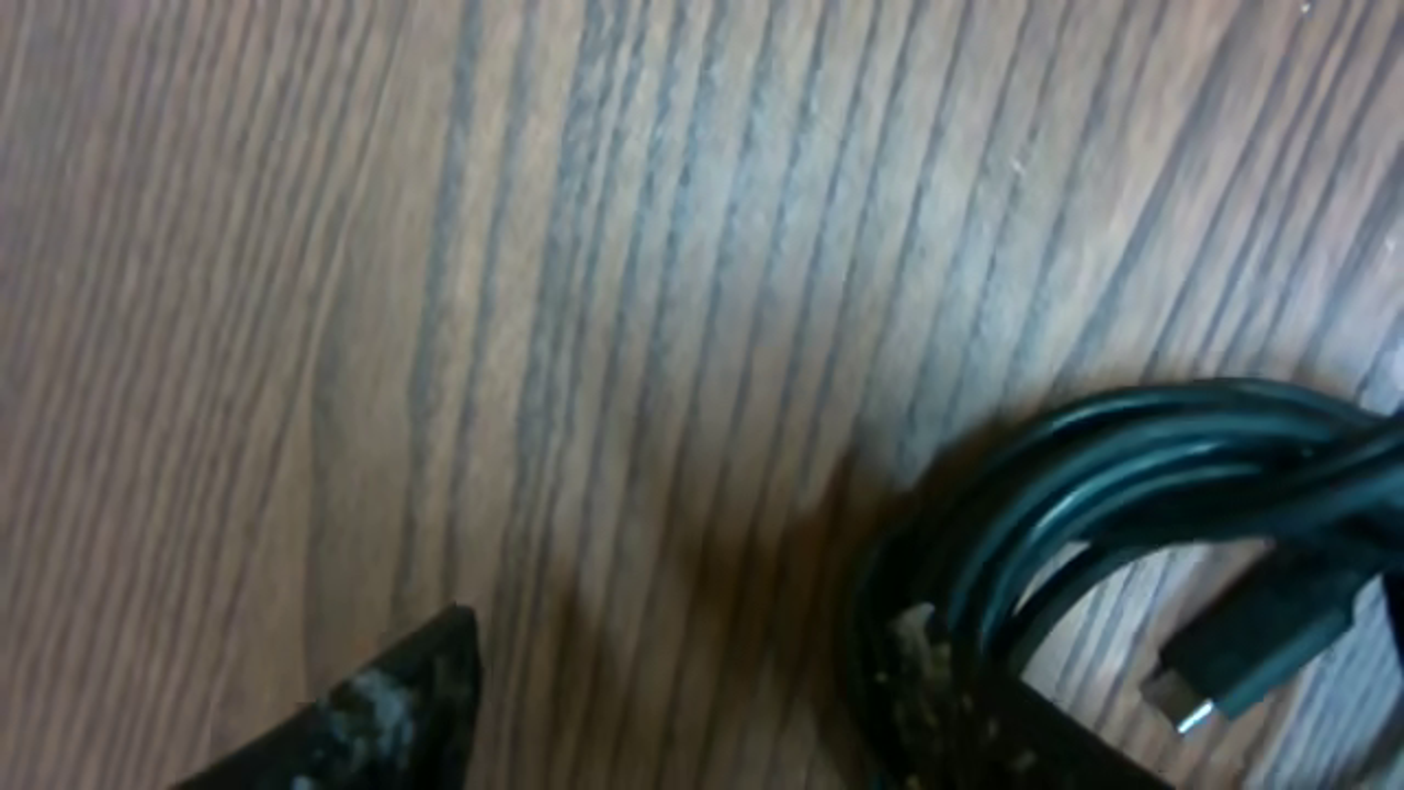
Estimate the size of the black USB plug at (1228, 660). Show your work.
True size ≈ 3.5 cm
Opposite edges: (1166, 714), (1341, 564)
Apparent size = √((1341 - 1166)² + (714 - 564)²) = 230 px
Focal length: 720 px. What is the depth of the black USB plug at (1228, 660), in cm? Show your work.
Depth = focal length · true size / apparent size = 720 · 3.5 / 230 = 11.0 cm
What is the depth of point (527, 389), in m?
0.126
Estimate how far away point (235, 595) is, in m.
0.137
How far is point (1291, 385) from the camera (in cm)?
11.0
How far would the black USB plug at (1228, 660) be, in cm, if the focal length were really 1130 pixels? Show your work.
Depth = focal length · true size / apparent size = 1130 · 3.5 / 230 = 17.2 cm
